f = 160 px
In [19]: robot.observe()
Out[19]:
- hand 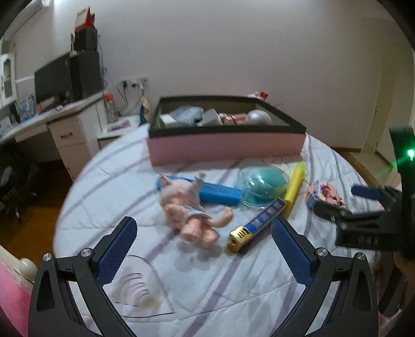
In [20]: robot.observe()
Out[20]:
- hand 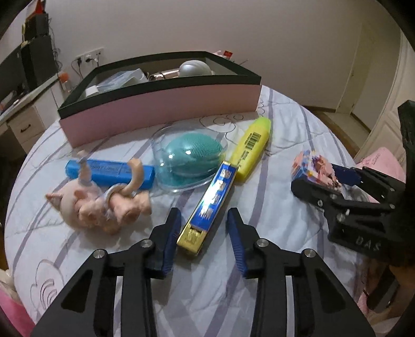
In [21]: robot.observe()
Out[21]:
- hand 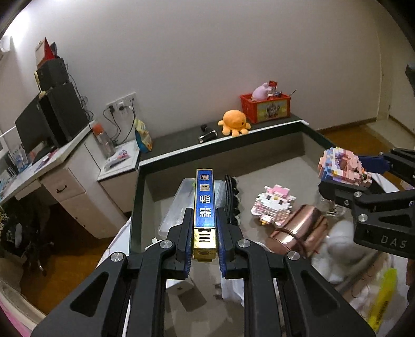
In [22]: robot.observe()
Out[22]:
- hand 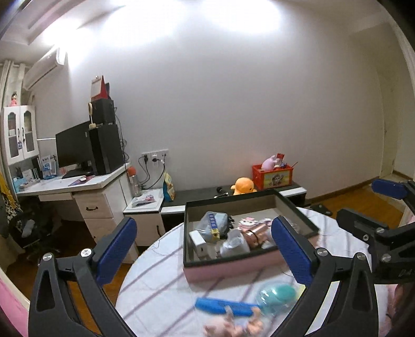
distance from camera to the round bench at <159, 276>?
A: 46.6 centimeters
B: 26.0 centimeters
B
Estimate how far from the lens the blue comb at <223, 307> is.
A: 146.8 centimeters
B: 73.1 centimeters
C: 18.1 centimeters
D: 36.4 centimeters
C
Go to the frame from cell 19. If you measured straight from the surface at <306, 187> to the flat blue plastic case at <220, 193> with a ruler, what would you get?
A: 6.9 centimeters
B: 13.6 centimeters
B
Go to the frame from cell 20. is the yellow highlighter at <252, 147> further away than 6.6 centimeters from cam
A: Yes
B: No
A
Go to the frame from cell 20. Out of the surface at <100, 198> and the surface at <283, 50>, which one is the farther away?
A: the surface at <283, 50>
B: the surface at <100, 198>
A
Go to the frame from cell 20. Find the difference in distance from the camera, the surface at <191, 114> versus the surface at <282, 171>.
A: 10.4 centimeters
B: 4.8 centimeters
B
